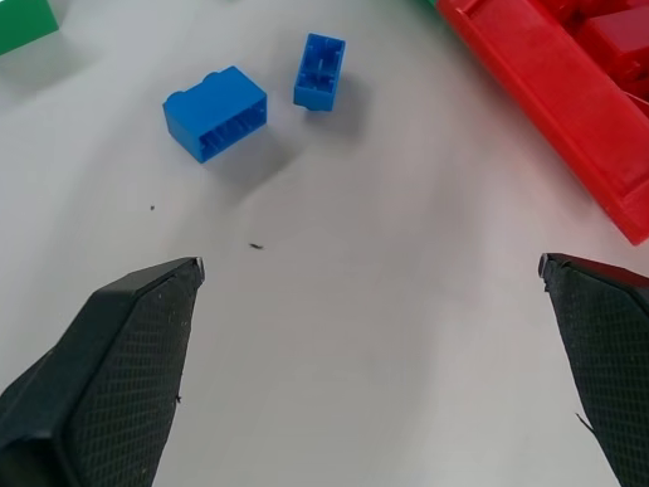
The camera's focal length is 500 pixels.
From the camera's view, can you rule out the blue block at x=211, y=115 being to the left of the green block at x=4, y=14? yes
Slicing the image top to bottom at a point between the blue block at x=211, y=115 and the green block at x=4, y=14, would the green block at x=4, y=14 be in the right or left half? left
